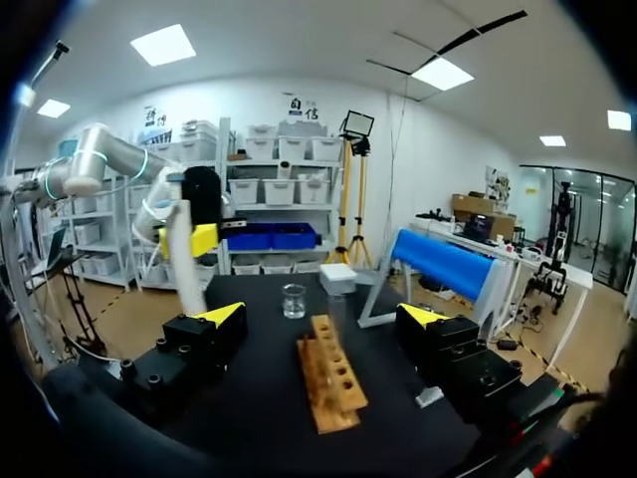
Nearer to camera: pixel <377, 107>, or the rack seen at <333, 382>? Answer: the rack seen at <333, 382>
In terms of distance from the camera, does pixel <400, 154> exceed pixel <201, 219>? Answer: yes
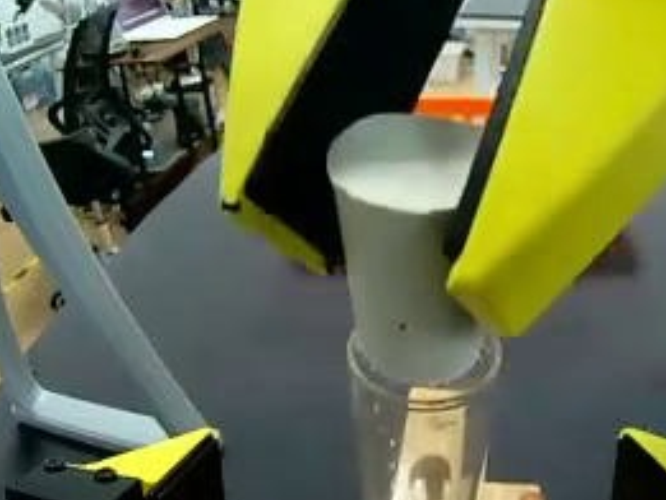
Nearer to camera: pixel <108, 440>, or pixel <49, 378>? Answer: pixel <108, 440>
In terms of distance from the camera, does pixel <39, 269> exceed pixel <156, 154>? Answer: no
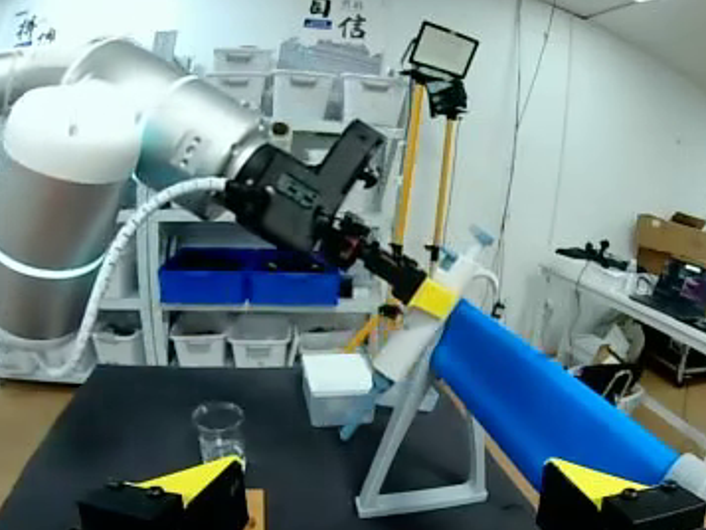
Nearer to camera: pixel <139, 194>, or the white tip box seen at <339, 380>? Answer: the white tip box seen at <339, 380>
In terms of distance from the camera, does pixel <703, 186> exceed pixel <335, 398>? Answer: yes
